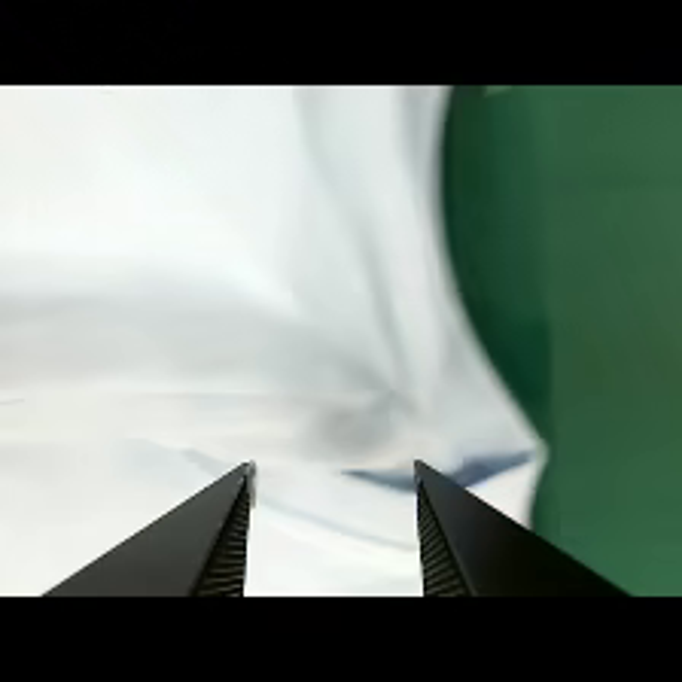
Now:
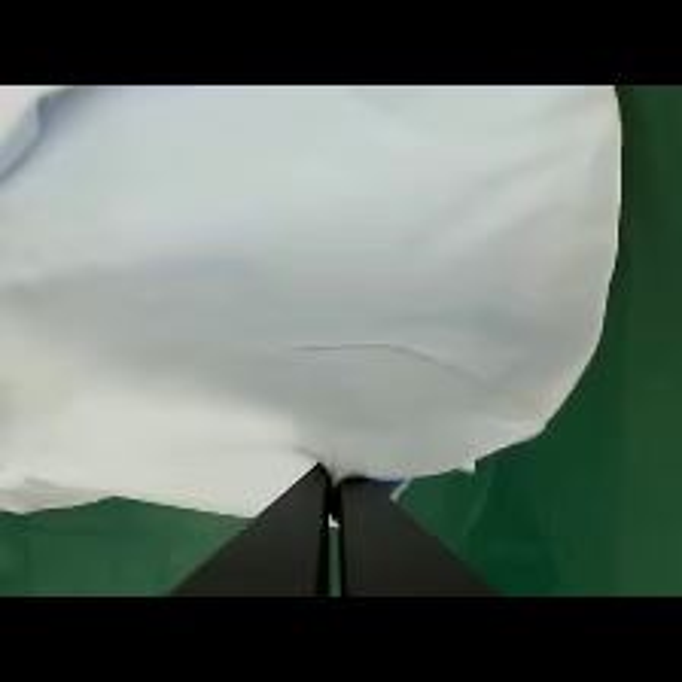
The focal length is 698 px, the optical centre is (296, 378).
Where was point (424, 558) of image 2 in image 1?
on the gripper
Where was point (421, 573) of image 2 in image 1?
on the gripper
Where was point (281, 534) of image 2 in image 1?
on the gripper
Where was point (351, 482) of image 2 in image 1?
on the gripper
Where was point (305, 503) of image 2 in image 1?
on the gripper
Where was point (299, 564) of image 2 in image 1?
on the gripper
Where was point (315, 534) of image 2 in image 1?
on the gripper
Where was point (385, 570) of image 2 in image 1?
on the gripper
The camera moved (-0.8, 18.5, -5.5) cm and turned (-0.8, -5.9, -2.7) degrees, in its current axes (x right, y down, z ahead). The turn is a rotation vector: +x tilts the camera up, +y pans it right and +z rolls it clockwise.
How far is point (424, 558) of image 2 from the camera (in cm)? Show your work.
Match in image 1: it moves with the camera, so can't triangulate
Depth by eye ≈ 11.7 cm
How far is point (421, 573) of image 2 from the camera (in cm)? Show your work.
Match in image 1: it moves with the camera, so can't triangulate
Depth by eye ≈ 11.1 cm
